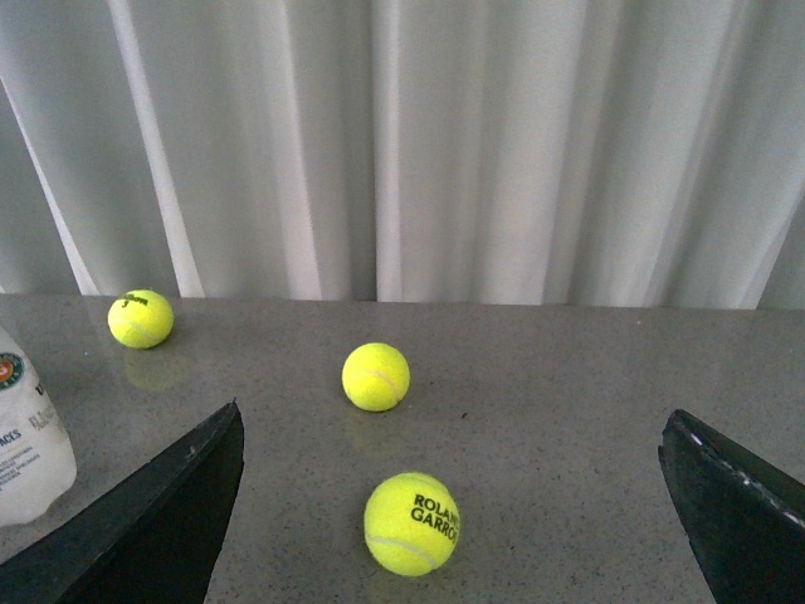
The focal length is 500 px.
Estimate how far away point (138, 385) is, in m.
0.543
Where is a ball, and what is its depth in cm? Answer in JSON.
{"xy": [411, 522], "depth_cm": 33.1}
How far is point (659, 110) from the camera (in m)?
0.579
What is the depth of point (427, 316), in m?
0.676
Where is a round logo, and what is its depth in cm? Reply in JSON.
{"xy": [13, 368], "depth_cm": 32.2}
